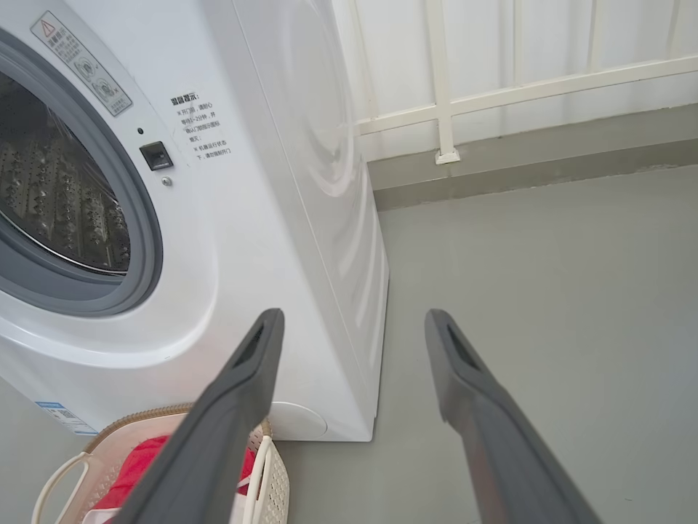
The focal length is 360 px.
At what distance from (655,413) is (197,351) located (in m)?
0.60

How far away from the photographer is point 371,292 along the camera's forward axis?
62.7 cm

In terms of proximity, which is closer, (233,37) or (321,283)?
(233,37)

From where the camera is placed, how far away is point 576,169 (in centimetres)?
97.5

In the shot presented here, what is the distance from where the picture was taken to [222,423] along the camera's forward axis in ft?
0.21

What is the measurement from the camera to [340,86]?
541 millimetres

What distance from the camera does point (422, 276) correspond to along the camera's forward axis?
0.82 metres

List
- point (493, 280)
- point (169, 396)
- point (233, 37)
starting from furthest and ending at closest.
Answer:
1. point (493, 280)
2. point (169, 396)
3. point (233, 37)

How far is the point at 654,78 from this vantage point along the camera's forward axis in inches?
37.13

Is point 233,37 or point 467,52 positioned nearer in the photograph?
point 233,37

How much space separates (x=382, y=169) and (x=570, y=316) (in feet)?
2.33

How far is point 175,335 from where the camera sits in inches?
17.64

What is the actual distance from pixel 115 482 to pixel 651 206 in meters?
1.15

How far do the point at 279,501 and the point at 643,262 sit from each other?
29.98 inches

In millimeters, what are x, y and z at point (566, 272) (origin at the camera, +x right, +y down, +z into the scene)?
(439, 22, 722)

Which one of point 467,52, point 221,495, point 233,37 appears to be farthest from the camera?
point 467,52

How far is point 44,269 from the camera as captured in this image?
470mm

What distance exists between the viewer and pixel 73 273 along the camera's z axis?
0.48 m

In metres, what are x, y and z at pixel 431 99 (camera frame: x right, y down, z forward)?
(0.244, -0.480, 1.054)

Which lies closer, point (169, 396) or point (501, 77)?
point (169, 396)

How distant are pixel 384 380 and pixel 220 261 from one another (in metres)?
0.39

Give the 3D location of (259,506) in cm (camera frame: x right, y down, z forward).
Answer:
(-9.4, 25.9, 37.1)

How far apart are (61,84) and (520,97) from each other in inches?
42.83
